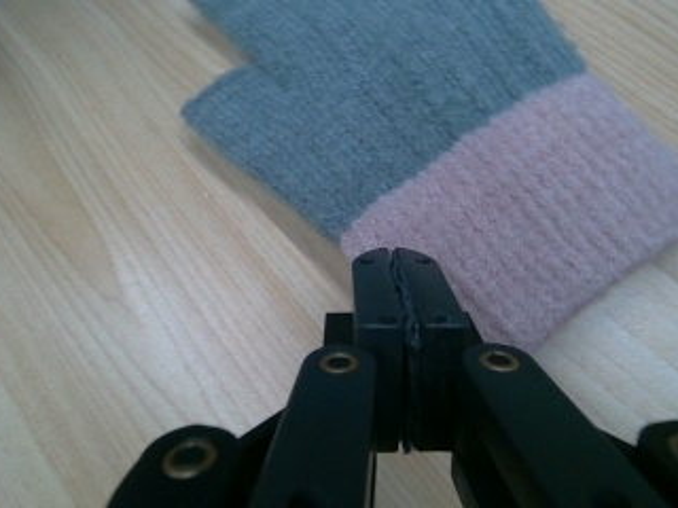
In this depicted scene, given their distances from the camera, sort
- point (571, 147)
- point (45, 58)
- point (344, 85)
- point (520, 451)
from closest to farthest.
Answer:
point (520, 451)
point (571, 147)
point (344, 85)
point (45, 58)

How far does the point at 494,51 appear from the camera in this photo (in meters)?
0.132

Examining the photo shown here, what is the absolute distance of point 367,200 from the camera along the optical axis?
0.361ft

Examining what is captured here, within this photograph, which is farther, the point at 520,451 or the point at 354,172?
the point at 354,172

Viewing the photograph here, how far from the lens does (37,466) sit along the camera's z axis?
12.2 cm

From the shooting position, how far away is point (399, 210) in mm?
105

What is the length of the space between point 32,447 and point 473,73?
15.9 centimetres

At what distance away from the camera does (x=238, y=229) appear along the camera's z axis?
0.134m

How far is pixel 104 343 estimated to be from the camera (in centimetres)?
13.0

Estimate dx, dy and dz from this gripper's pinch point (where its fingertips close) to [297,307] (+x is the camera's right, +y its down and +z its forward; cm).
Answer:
(-2.3, 0.8, 1.4)

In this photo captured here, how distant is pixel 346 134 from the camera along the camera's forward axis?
13.2 centimetres

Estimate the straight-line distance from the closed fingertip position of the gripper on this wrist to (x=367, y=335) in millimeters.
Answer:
39

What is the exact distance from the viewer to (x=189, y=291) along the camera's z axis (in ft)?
0.429

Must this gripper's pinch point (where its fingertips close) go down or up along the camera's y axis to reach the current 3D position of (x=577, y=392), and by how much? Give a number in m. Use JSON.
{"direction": "down", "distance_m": 0.028}

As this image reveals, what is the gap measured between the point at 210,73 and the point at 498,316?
0.391 feet

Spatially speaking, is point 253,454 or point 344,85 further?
point 344,85

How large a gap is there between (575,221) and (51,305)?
0.142 meters

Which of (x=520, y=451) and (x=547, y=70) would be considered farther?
(x=547, y=70)

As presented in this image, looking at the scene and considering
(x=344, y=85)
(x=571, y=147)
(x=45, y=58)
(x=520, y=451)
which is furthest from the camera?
(x=45, y=58)

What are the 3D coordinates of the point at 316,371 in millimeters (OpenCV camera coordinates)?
(-3, 17, 67)

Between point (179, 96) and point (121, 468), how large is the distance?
111 millimetres

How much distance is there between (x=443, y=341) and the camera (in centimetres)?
7.3

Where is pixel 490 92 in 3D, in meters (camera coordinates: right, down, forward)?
(0.043, -0.046, 0.129)

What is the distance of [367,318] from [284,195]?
6.4 cm

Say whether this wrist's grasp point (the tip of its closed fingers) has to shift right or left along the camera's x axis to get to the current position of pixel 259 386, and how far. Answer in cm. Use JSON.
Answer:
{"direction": "left", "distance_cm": 3.2}

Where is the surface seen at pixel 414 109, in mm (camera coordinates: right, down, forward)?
(22, -42, 131)
